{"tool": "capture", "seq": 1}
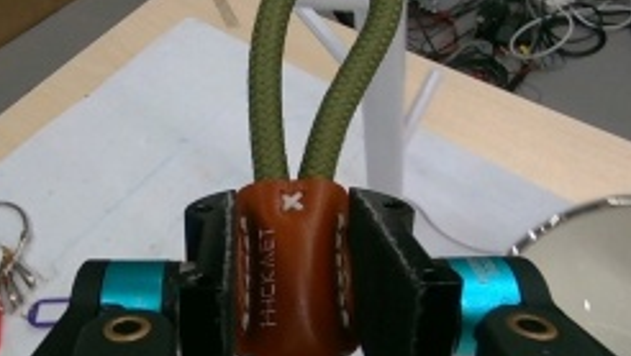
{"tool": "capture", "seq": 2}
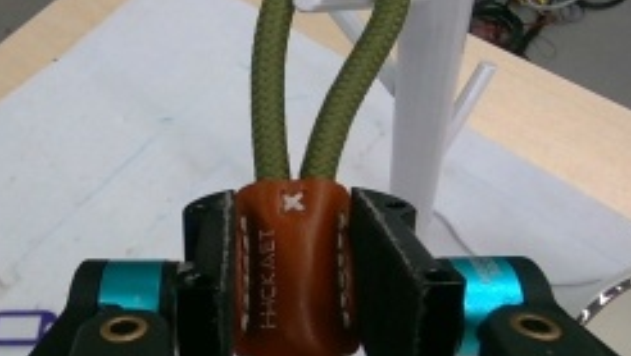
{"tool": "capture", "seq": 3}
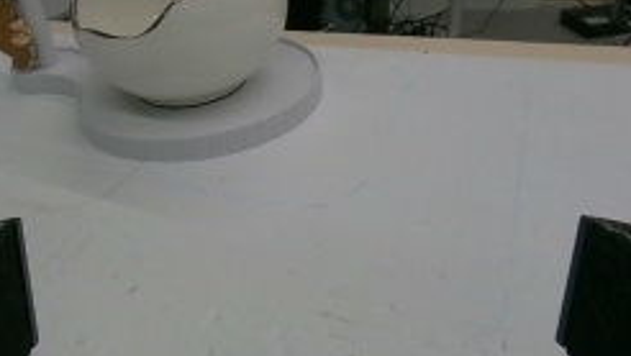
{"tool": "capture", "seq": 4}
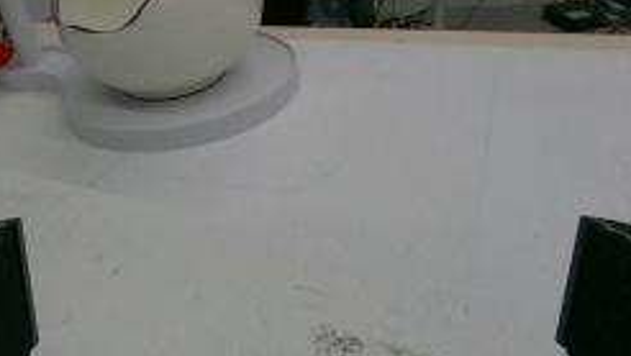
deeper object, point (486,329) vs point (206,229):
point (206,229)
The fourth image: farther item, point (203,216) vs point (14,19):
point (14,19)
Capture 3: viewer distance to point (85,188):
30 centimeters
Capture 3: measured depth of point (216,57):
31 centimeters
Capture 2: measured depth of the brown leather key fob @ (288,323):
9 centimeters
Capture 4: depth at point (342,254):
25 centimeters
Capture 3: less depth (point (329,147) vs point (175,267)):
point (175,267)
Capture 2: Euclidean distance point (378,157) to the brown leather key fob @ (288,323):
27 centimeters
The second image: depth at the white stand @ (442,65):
18 centimeters
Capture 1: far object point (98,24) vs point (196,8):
point (98,24)
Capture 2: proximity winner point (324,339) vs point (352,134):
point (324,339)
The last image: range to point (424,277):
23 centimeters
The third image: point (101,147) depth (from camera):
34 centimeters
